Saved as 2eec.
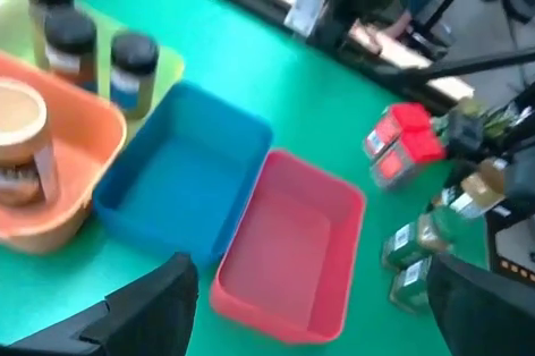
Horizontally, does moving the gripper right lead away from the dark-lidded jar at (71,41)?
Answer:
yes
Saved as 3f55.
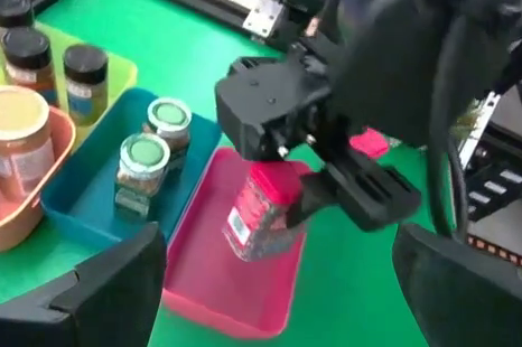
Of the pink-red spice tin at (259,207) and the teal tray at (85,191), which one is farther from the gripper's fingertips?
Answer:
teal tray
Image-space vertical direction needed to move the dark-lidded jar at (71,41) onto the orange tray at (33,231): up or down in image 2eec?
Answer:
down
